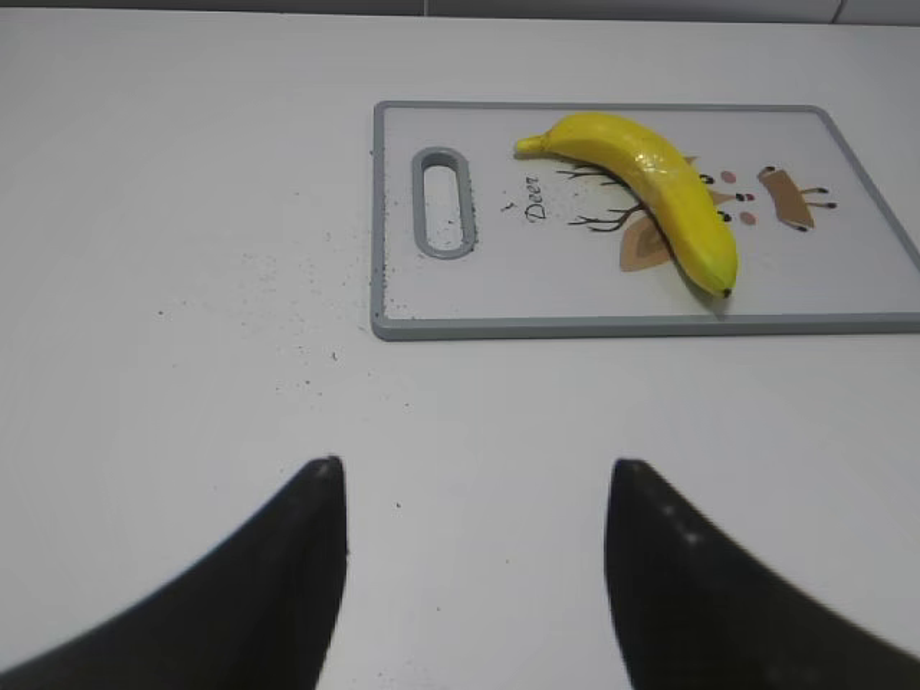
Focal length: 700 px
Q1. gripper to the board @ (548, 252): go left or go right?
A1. Right

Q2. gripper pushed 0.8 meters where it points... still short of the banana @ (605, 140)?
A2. No

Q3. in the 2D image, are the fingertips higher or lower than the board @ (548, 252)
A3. Lower

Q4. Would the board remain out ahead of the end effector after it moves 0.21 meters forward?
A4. Yes

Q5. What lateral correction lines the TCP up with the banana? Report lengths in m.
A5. 0.093 meters right

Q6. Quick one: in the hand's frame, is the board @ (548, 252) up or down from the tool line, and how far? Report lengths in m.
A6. 0.043 meters down

